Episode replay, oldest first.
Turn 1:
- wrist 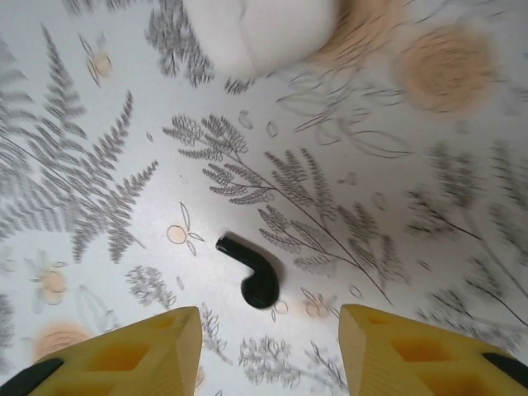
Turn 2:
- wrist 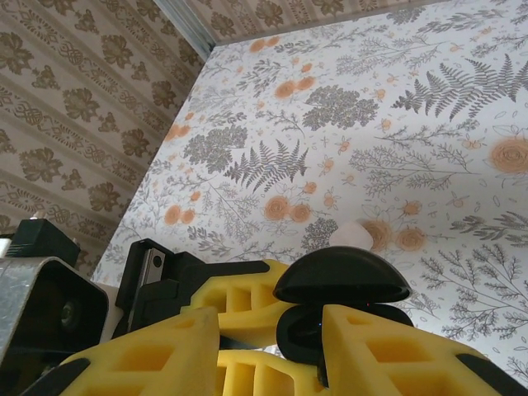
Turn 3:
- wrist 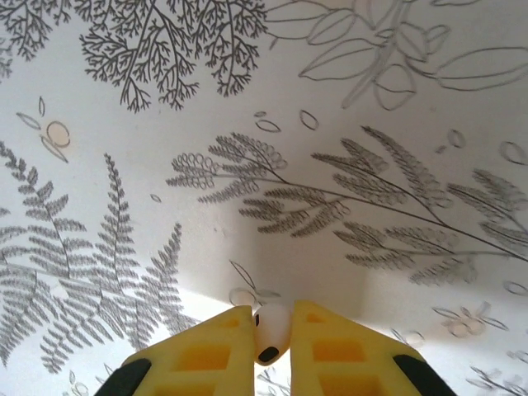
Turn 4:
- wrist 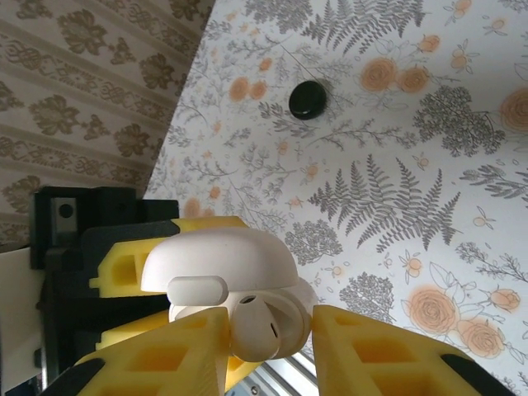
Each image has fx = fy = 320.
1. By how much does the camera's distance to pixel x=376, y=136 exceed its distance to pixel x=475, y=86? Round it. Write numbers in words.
Five centimetres
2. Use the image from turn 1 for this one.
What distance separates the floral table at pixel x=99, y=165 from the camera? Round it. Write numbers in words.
Thirteen centimetres
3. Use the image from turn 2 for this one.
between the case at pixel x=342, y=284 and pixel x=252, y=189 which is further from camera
Pixel x=252, y=189
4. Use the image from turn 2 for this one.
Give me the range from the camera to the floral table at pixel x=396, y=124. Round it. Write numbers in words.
Forty-four centimetres
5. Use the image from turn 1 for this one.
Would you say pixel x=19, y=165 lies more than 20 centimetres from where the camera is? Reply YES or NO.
NO
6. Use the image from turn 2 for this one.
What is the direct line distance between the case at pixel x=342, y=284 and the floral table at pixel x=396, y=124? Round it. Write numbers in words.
Thirty-nine centimetres
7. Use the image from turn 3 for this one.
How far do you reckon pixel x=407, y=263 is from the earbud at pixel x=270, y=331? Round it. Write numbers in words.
Four centimetres
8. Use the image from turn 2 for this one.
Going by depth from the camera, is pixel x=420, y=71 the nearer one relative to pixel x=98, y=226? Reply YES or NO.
YES
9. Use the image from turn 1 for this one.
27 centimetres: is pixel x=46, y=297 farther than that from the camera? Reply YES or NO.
NO
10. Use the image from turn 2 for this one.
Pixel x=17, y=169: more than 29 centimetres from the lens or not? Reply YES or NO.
YES
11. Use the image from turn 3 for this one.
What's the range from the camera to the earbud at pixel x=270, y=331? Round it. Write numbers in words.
Nine centimetres
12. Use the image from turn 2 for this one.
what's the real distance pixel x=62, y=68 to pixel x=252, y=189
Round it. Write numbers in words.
Forty-four centimetres
